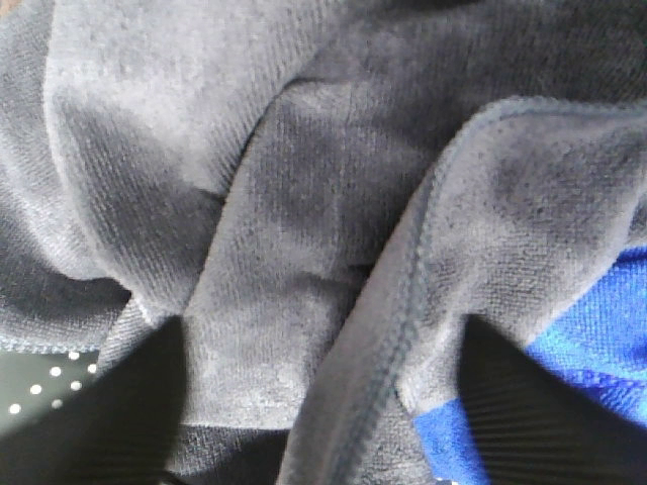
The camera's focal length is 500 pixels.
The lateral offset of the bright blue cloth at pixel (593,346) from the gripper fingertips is 3.1 inches right.
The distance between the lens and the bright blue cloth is 5.7 inches.
